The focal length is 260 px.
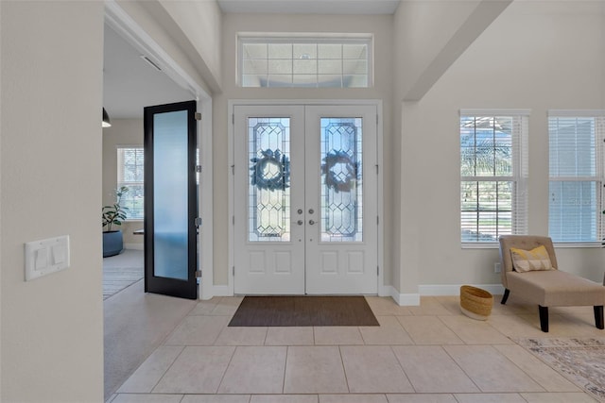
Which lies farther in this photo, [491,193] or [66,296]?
[491,193]

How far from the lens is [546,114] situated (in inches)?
132

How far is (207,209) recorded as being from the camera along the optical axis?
10.6 ft

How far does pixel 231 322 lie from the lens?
268 centimetres

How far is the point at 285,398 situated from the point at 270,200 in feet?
6.83

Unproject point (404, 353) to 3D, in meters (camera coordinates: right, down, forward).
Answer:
(0.84, 1.25, 2.17)

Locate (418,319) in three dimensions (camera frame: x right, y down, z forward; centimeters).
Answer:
(121, 123, 275)

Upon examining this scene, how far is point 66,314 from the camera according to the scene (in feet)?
3.33

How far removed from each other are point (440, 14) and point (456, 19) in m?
0.31

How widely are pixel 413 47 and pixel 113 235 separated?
248 inches

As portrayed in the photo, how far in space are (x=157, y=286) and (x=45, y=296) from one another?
2803 mm

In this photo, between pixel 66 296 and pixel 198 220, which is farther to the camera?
pixel 198 220

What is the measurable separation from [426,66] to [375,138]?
1.04m

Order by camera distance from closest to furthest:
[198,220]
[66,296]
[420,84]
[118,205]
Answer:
[66,296]
[420,84]
[198,220]
[118,205]

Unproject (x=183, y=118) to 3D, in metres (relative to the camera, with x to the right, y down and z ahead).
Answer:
(-1.47, -1.03, 3.28)

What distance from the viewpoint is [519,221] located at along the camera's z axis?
341 centimetres

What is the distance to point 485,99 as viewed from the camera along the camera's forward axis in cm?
334

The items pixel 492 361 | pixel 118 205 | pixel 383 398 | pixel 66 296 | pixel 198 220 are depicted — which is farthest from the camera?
pixel 118 205

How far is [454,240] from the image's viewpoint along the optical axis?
3.37 metres

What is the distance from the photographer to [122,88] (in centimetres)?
447

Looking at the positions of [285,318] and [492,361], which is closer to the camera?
[492,361]

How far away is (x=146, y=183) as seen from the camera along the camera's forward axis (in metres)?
3.43

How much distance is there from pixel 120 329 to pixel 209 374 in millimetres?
1233
